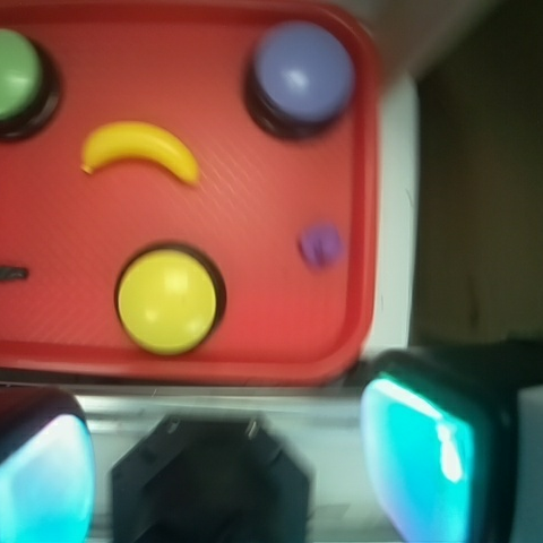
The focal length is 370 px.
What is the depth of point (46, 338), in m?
0.288
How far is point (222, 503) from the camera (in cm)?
23.5
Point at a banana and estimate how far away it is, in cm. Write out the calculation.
Position in the image: (115, 141)
Edge pixels: (84, 144), (193, 156)
Size in the image = √((193 - 84)² + (156 - 144)²) = 110 px
Real size ≈ 7.9 cm
Distance = focal length × real size / size in the image = 370 × 7.9 / 110 = 26.6 cm
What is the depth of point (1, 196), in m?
0.281
